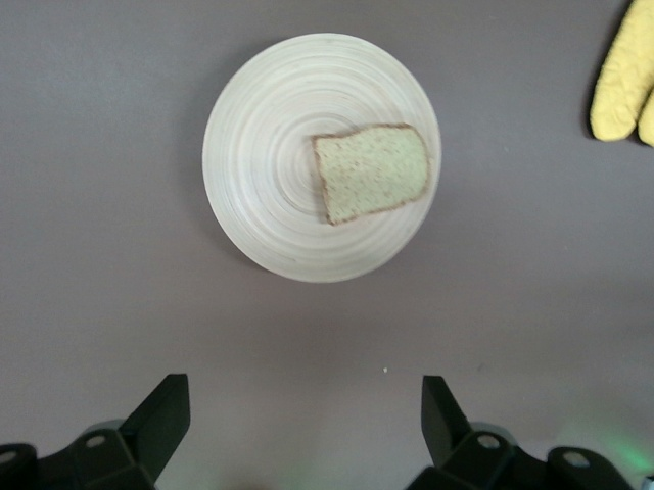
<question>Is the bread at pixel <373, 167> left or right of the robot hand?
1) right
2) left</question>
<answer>1</answer>
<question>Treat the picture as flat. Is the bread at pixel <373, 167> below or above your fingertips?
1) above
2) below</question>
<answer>1</answer>
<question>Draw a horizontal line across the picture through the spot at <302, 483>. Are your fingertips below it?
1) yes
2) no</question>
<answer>2</answer>
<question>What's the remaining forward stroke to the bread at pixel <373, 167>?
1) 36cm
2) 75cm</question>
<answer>1</answer>
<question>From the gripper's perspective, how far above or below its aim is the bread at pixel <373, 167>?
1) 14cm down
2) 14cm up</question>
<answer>2</answer>
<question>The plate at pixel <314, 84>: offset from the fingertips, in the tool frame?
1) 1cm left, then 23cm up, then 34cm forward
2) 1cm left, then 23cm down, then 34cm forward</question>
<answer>1</answer>
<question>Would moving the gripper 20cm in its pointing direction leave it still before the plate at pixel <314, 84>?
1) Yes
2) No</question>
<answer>1</answer>
